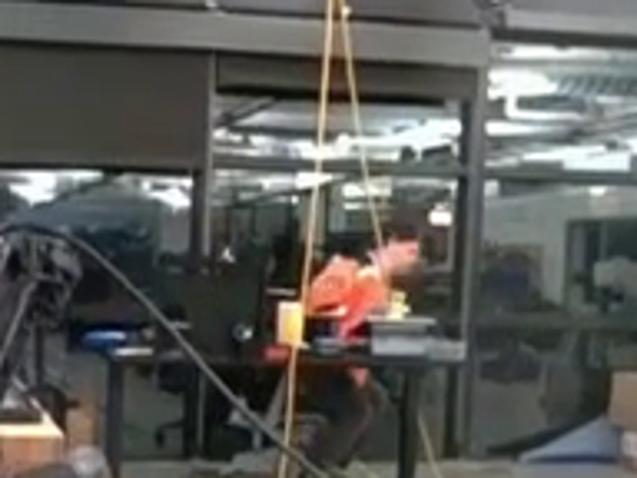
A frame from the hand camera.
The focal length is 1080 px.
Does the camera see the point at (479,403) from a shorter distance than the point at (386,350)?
no
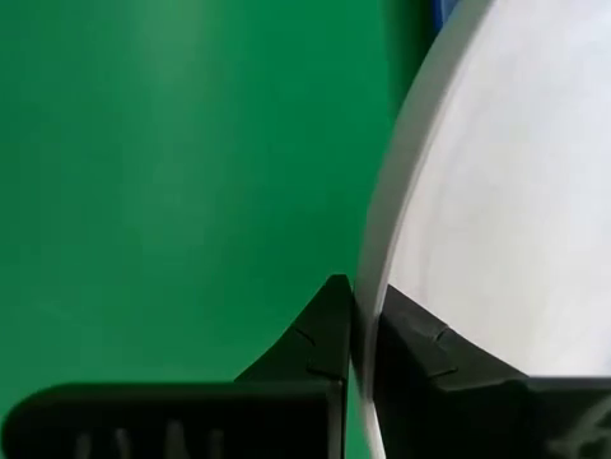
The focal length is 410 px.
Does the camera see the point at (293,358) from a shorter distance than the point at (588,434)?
no
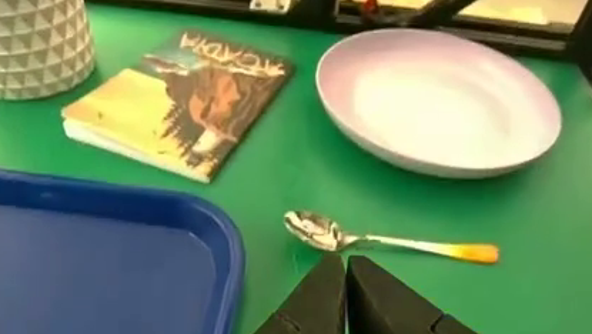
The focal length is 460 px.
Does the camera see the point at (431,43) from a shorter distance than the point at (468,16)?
yes
